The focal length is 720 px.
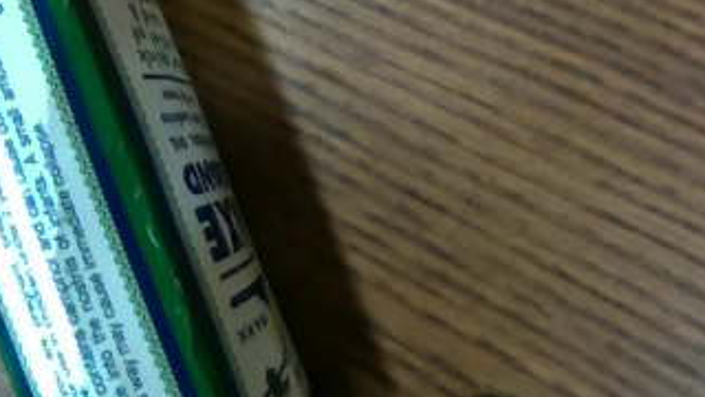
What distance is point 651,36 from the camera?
0.302 ft

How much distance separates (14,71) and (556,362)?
77 millimetres

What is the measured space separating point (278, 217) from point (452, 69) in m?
0.032

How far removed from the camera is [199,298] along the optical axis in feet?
0.257

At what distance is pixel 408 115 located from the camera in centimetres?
9.8

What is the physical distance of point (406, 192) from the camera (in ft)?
0.327

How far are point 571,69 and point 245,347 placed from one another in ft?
0.176

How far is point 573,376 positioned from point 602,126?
3.3 centimetres

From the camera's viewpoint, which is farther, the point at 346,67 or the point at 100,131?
the point at 346,67

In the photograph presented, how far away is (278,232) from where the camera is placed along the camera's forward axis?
103mm

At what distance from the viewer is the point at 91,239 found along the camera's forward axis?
0.073 meters

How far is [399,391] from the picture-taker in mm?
103

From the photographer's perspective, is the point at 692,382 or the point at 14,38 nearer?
the point at 14,38

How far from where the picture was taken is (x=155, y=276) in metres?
0.075

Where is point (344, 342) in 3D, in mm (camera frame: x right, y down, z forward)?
(-1, 21, 104)

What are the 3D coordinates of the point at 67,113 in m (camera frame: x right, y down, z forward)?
(-0.030, -0.009, 0.073)

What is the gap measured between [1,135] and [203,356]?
1.27 inches

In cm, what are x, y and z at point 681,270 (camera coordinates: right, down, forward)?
(4.1, 0.9, 9.5)

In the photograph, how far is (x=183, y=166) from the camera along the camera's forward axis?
0.083 meters

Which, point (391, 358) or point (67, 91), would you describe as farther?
point (391, 358)

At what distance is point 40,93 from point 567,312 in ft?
0.233
